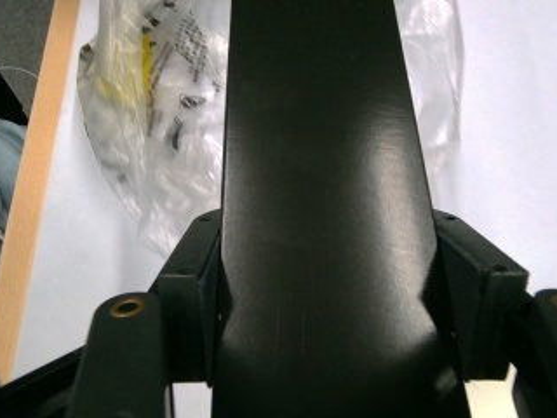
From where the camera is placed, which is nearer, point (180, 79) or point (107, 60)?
point (107, 60)

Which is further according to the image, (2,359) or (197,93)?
(197,93)

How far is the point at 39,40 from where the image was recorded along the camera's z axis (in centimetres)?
108.1

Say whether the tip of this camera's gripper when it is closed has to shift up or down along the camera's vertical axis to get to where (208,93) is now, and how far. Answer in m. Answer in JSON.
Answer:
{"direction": "up", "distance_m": 0.100}

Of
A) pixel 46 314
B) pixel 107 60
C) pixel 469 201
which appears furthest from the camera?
pixel 469 201

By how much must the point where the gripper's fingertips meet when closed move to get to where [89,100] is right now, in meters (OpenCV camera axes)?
(-0.135, -0.077, 0.136)

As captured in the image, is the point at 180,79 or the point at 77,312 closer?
the point at 77,312

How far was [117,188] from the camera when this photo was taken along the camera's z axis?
26.3cm

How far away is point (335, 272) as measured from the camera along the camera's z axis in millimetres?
72

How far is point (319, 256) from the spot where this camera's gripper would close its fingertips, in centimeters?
4.0

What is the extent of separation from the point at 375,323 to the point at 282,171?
3.5 centimetres

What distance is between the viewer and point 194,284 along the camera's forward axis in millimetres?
61

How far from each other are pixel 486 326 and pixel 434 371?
12 millimetres

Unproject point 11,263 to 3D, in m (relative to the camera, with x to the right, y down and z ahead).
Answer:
(-0.185, 0.038, 0.266)

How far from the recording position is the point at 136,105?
0.741 feet

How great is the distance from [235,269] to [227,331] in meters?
0.012

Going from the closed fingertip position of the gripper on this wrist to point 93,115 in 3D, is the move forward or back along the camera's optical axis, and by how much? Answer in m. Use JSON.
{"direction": "forward", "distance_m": 0.136}

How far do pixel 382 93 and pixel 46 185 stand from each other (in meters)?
0.287

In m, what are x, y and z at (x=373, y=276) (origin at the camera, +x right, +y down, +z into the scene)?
(0.018, 0.013, 0.072)

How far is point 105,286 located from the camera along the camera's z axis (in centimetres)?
26.3

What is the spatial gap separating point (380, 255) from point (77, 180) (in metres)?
0.272

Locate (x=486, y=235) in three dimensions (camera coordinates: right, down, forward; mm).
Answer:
(162, 21, 287)

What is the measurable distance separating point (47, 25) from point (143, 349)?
133.5 cm

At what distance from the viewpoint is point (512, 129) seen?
0.314 m

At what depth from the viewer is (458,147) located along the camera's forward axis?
308 millimetres

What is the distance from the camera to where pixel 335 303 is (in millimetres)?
70

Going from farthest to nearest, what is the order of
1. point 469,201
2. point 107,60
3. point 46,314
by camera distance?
point 469,201
point 46,314
point 107,60
